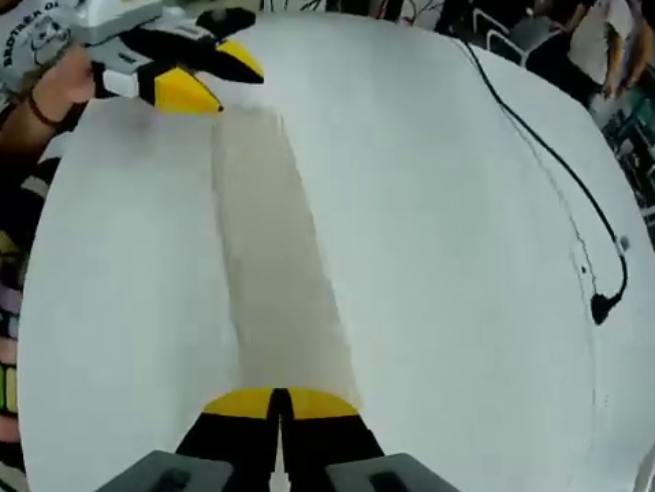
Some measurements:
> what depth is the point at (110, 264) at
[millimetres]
around 166 mm
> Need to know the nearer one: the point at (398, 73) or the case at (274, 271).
the case at (274, 271)
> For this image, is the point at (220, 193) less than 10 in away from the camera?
yes
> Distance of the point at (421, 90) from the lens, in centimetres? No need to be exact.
around 31 cm
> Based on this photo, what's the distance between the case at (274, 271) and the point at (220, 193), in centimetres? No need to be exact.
around 7 cm
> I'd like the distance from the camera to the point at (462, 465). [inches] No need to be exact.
around 6 in
